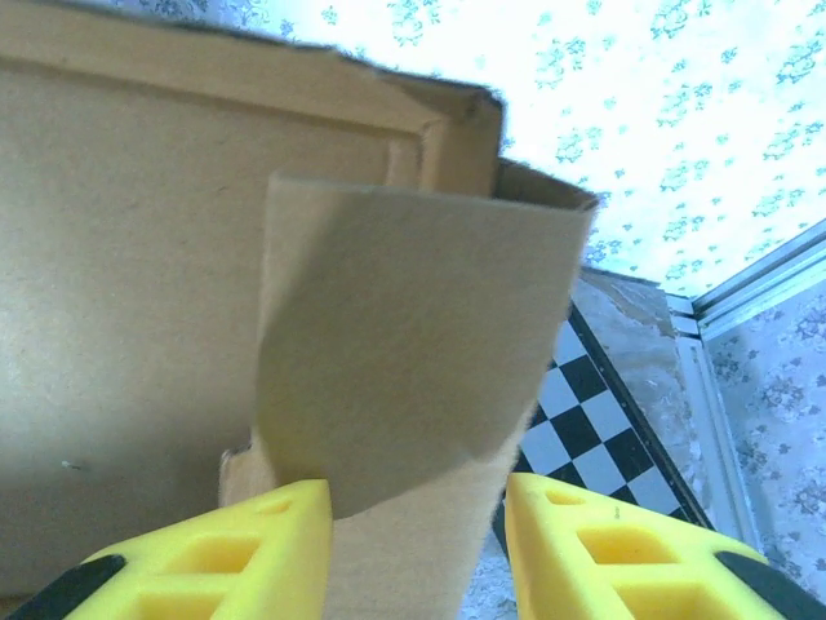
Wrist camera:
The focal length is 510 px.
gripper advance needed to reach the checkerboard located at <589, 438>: 0.29 meters
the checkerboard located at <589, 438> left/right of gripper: Right
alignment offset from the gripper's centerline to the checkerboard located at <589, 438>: Right by 0.16 meters, then down by 0.23 meters
